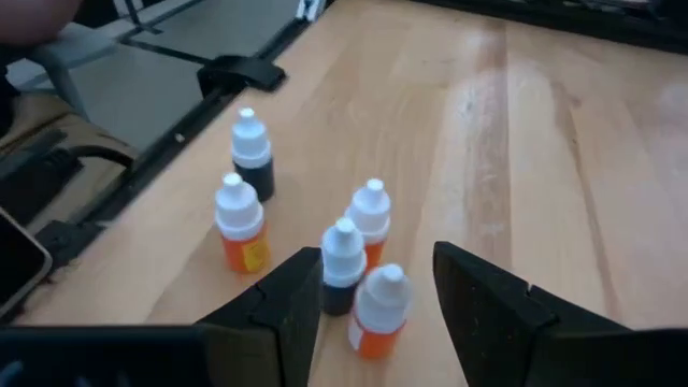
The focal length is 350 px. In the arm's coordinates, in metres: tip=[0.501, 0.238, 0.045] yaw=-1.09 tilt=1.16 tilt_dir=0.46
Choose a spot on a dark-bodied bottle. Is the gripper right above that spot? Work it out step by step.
Dark-bodied bottle: pixel (342, 264)
Where the gripper would land: (379, 257)
Gap right in the image ~ -0.012 m
Gap up in the image ~ 0.004 m
Image right, in the arm's axes = (cos(yaw), sin(yaw)) = (cos(-1.09), sin(-1.09)) = (0.462, -0.887)
Image up, in the arm's axes = (-sin(yaw), cos(yaw)) = (0.887, 0.462)
Move = gap right * image right + gap up * image up = -0.012 * (0.462, -0.887) + 0.004 * (0.887, 0.462) = (-0.002, 0.012) m
Goal = tip + move = (0.501, 0.238) + (-0.002, 0.012) = (0.499, 0.250) m
Distance to move = sqrt((-0.002)**2 + 0.012**2) = 0.012 m
Lined up (within 0.02 m)? 0.012 < 0.02, so yes
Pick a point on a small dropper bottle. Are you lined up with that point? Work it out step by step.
Small dropper bottle: pixel (375, 313)
Where the gripper would land: (379, 257)
Gap right in the image ~ -0.001 m
Gap up in the image ~ -0.013 m
Image right, in the arm's axes = (cos(yaw), sin(yaw)) = (cos(-1.09), sin(-1.09)) = (0.462, -0.887)
Image up, in the arm's axes = (-sin(yaw), cos(yaw)) = (0.887, 0.462)
Move = gap right * image right + gap up * image up = -0.001 * (0.462, -0.887) + (-0.013) * (0.887, 0.462) = (-0.012, -0.005) m
Goal = tip + move = (0.501, 0.238) + (-0.012, -0.005) = (0.489, 0.233) m
Distance to move = sqrt((-0.012)**2 + (-0.005)**2) = 0.013 m
Lined up (within 0.02 m)? 0.013 < 0.02, so yes
